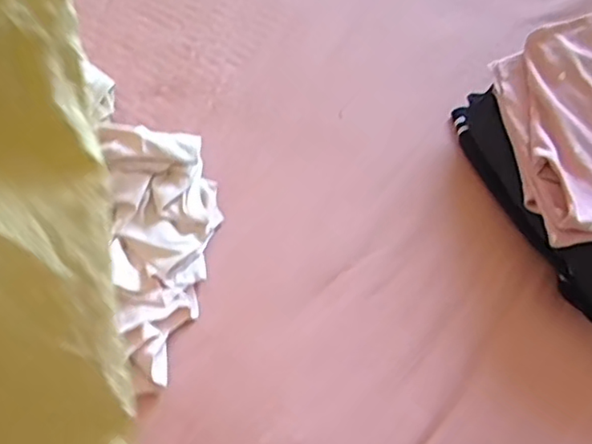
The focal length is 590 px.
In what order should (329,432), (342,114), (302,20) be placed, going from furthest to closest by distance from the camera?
(302,20)
(342,114)
(329,432)

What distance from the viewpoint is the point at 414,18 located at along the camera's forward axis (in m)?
0.945

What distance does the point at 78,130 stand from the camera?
280 mm

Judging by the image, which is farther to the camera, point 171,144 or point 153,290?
point 171,144

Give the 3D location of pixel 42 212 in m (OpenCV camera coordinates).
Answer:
(-0.120, -0.005, 0.278)

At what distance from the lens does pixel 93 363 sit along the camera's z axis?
0.321 metres

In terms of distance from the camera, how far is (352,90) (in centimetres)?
86.9

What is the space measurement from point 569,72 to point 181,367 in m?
0.564

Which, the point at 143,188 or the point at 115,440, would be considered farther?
the point at 143,188

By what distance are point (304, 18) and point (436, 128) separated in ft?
0.937

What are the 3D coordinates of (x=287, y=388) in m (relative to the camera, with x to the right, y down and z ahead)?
(-0.009, 0.168, 0.620)

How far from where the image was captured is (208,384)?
0.611 meters

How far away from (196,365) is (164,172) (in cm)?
23.3

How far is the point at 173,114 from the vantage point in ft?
2.723

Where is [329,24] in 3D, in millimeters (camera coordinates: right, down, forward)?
(53, -319, 922)

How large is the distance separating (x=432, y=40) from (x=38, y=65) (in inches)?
31.06

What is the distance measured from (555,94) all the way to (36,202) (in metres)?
0.622

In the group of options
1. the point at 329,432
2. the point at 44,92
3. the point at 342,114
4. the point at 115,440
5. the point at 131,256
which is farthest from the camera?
the point at 342,114

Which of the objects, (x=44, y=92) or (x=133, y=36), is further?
(x=133, y=36)

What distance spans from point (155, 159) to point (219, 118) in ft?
0.580

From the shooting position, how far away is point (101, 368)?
326 mm

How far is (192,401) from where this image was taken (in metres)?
0.606

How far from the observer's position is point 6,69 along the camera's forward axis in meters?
0.239
